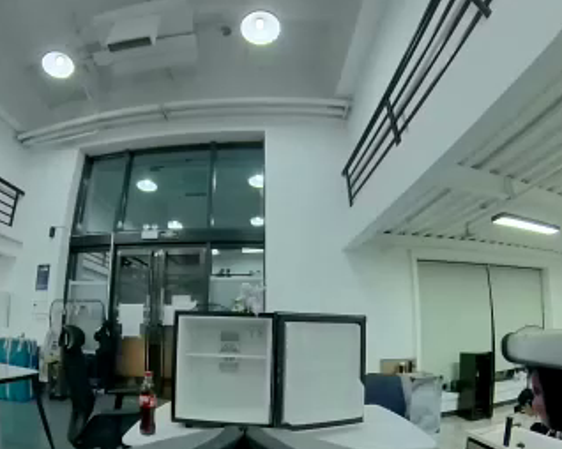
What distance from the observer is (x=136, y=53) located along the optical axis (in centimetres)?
354.2

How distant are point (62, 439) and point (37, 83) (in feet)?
17.19

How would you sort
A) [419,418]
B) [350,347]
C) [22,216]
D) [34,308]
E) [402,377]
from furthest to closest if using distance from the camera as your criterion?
[22,216], [34,308], [419,418], [402,377], [350,347]

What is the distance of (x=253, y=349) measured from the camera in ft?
3.69

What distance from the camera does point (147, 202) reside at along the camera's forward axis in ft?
14.29

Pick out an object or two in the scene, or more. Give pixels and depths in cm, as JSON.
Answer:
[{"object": "bottle", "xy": [145, 414], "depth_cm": 70.9}]

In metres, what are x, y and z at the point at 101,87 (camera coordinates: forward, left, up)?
(3.969, 2.929, 2.545)

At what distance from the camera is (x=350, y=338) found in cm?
102.9

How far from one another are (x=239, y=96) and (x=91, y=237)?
135.85 inches

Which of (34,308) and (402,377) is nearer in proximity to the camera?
(402,377)

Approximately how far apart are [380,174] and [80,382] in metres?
3.41

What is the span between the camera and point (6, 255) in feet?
10.50

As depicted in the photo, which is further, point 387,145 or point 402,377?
point 387,145

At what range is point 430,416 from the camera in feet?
9.04

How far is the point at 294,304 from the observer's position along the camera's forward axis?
145.47 inches

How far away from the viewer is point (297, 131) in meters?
4.70

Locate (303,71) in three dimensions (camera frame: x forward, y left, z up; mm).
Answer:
(4312, -398, 2488)

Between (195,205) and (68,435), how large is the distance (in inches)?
148.09
